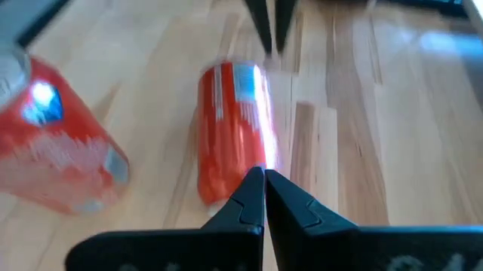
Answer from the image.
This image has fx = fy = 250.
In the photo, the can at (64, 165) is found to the left of the gripper.
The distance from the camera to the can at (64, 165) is 13.5 centimeters.
